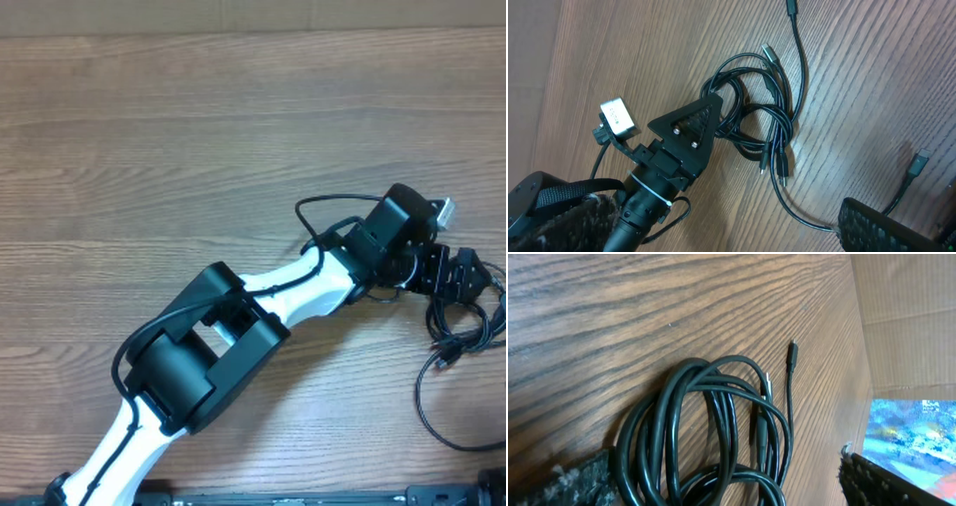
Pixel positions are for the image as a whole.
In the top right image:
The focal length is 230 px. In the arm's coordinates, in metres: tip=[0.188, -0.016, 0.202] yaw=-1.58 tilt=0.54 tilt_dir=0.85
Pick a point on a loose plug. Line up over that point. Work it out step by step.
Loose plug: at (919, 162)
Going straight down, the gripper lands at: (800, 138)
Error right in the image ≈ 0.118 m
Error up in the image ≈ -0.014 m
Image right, in the arm's axes = (cos(yaw), sin(yaw)) = (cos(-1.58), sin(-1.58)) = (-0.009, -1.000)
Image up, in the arm's axes = (-sin(yaw), cos(yaw)) = (1.000, -0.009)
Move = error right × image right + error up × image up = 0.118 × (-0.009, -1.000) + (-0.014) × (1.000, -0.009) = (-0.015, -0.118) m
New position = tip + move = (0.188, -0.016) + (-0.015, -0.118) = (0.173, -0.134) m
Distance to move = √((-0.015)² + (-0.118)²) = 0.119 m
Lined up already (within 0.02 m)? 0.119 ≥ 0.02, so no
